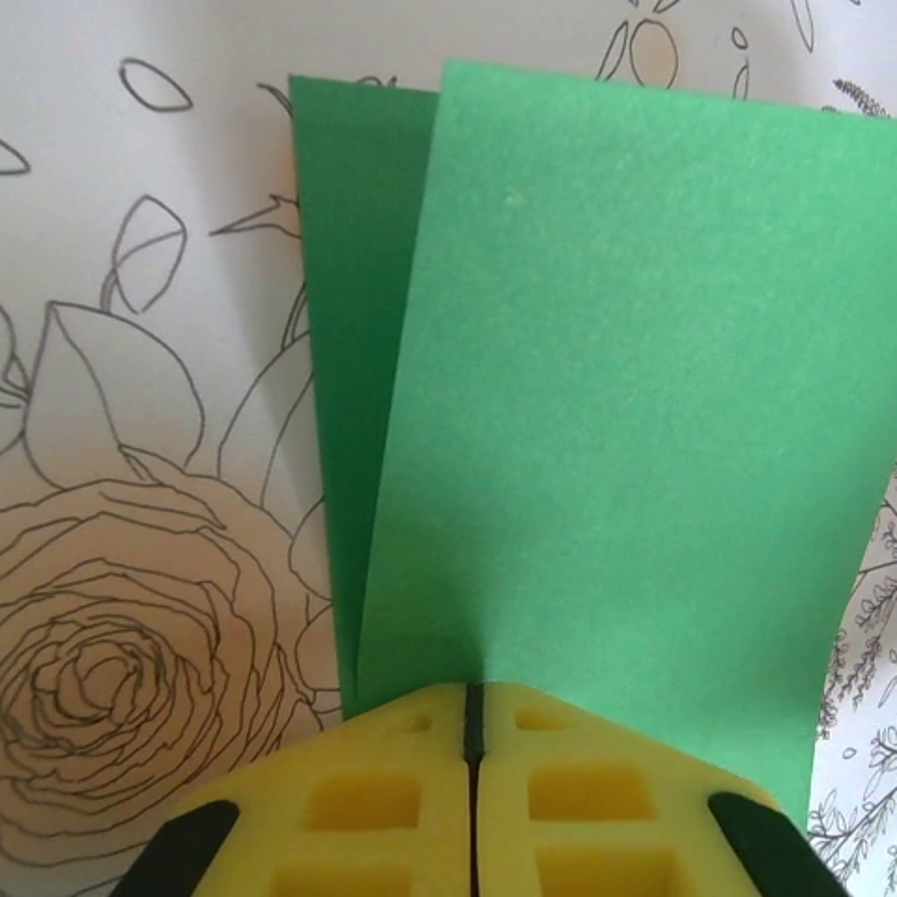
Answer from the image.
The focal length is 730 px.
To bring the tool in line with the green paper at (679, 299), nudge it right.
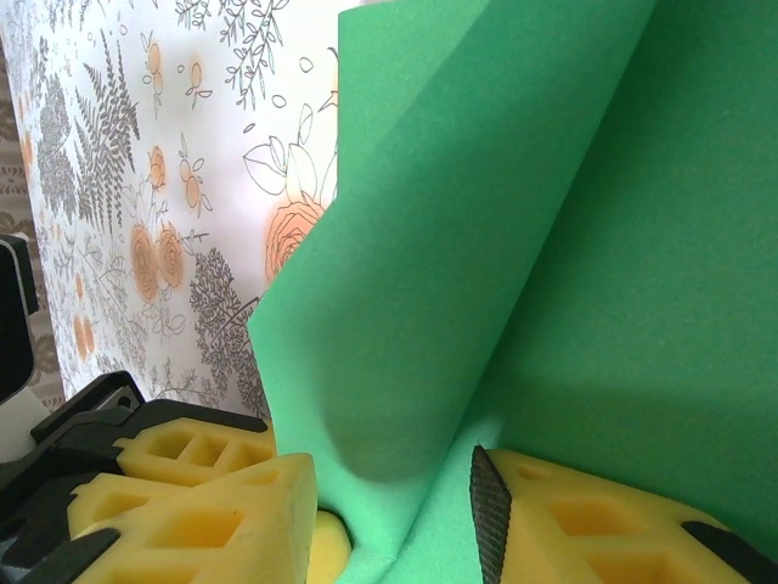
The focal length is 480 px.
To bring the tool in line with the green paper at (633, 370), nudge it right.
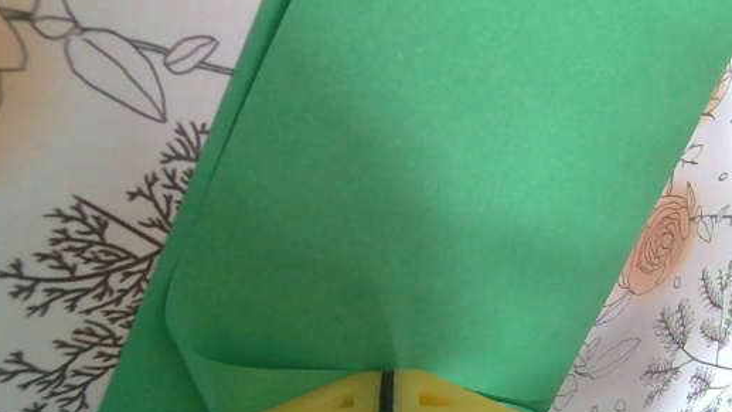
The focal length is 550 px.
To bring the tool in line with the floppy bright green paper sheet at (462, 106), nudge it right.
